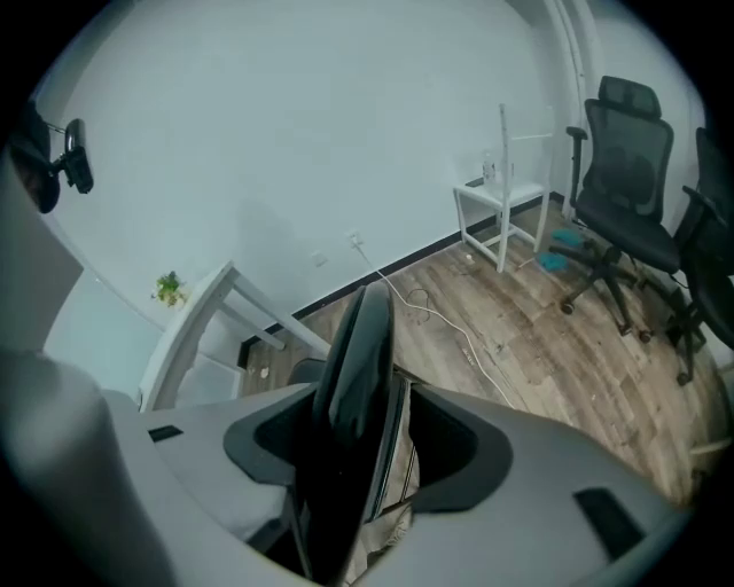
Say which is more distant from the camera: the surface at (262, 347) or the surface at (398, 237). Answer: the surface at (262, 347)
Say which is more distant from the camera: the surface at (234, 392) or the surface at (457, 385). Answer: the surface at (234, 392)
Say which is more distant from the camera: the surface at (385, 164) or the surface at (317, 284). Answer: the surface at (317, 284)
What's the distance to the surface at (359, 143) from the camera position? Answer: 0.674 m
